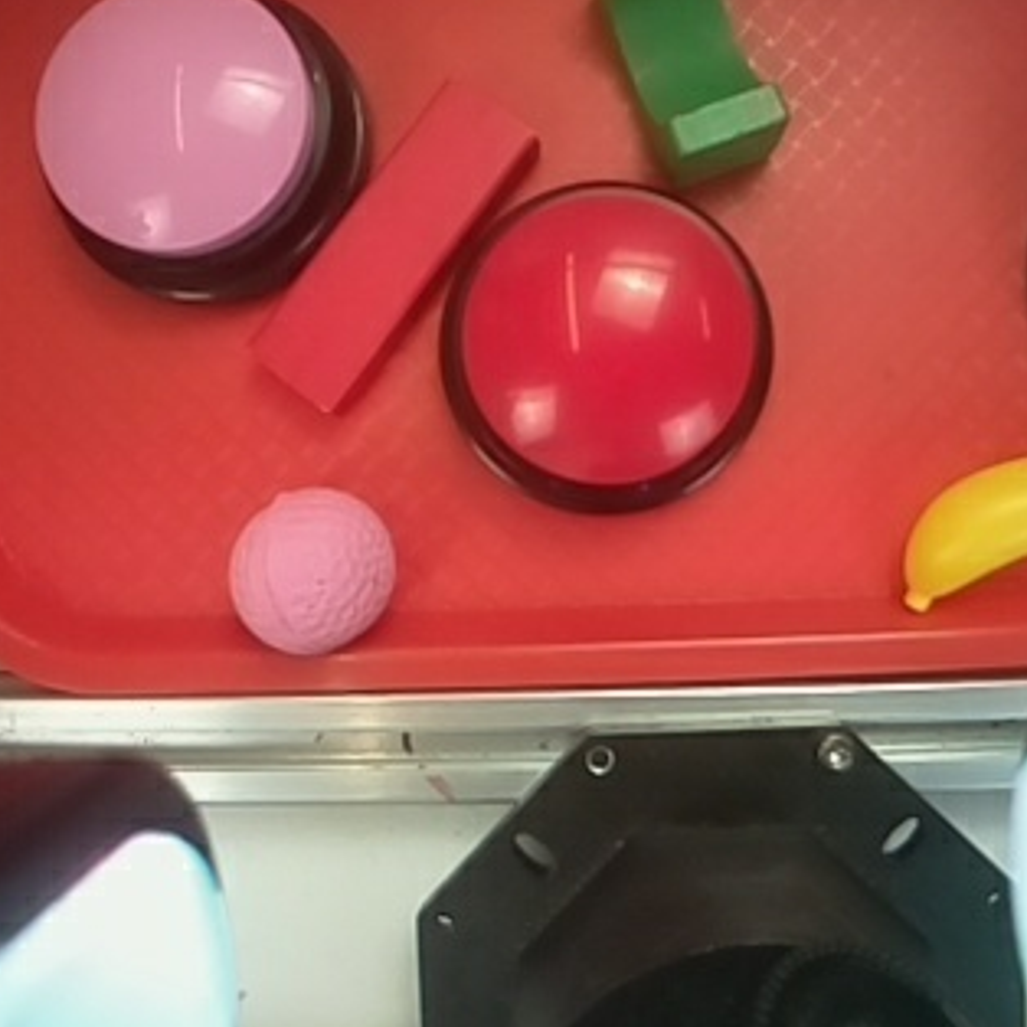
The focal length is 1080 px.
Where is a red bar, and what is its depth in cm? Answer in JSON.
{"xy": [397, 246], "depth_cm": 30.3}
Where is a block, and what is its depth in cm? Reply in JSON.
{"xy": [688, 44], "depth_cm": 30.2}
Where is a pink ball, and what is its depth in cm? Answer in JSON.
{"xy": [312, 570], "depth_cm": 28.2}
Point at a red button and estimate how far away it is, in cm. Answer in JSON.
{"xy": [606, 338], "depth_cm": 28.3}
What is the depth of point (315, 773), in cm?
30.8
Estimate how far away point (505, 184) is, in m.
0.31
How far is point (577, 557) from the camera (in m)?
0.31
